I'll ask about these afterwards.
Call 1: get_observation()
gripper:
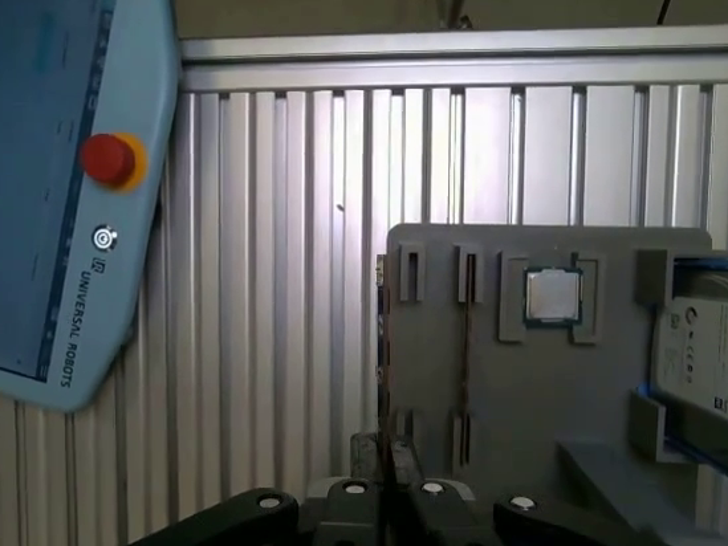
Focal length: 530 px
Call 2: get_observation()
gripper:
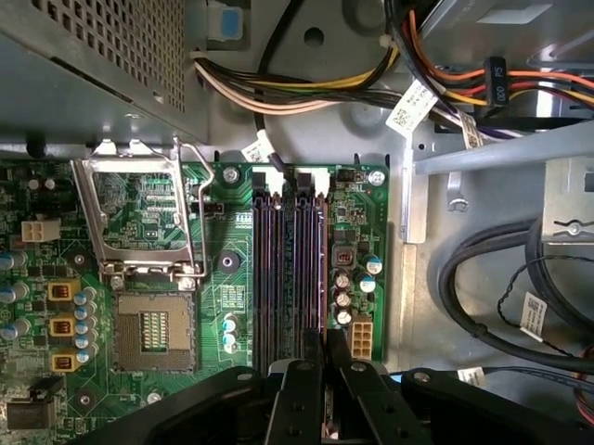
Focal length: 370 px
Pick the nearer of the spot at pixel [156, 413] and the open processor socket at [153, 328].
The spot at pixel [156, 413]
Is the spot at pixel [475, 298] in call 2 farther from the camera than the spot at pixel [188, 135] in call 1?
No
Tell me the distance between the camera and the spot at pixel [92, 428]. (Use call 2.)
19.3 centimeters
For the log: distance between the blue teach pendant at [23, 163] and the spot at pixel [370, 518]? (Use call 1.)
34.8 centimeters
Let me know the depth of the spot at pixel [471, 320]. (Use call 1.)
34.5 centimeters
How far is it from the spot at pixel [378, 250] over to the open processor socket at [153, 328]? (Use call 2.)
12.2 centimeters
